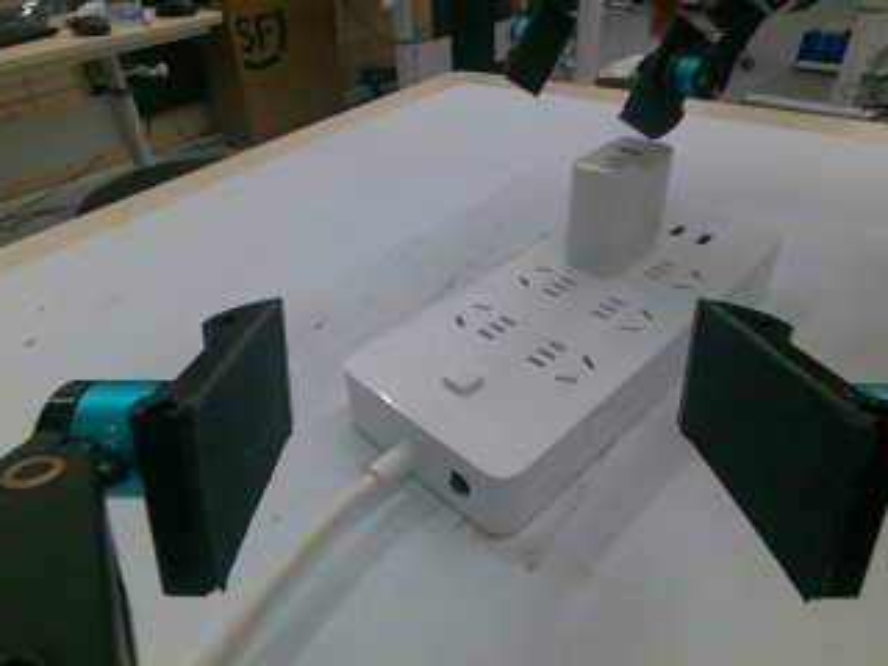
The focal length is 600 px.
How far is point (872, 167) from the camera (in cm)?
43.0
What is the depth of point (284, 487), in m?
0.22
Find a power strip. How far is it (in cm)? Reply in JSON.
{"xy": [511, 381], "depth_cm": 22.1}
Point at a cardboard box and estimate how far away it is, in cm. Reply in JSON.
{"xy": [270, 48], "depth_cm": 241.2}
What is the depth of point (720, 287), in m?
0.26
